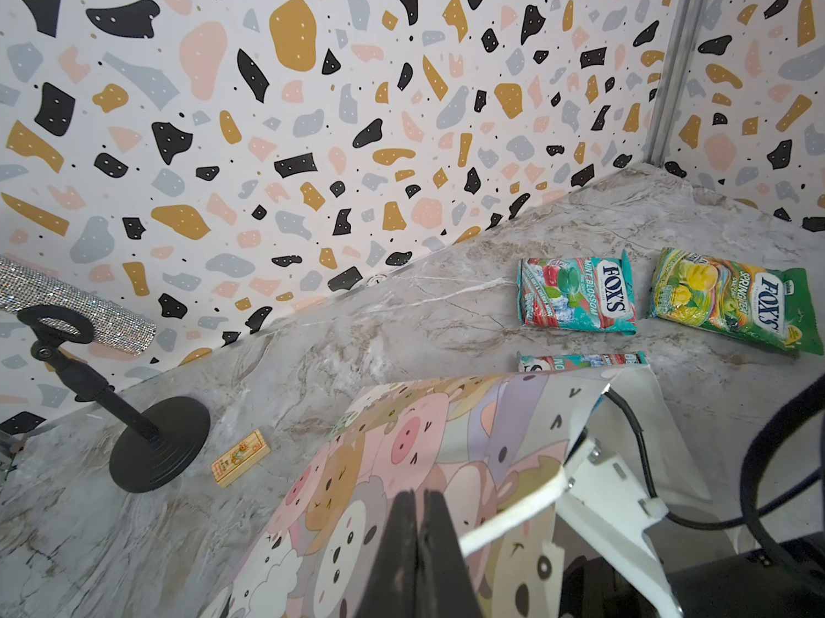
how wide would u say the teal packet seen at (576, 294) is
Give it in m. Round it. Number only.
0.15
How much distance lies between the teal packet seen at (576, 294) and the yellow-green pack seen at (752, 303), point to point in m? Round it. Number only.
0.20
The yellow-green pack is how far from the camera in m? Round it. Number only.
0.44
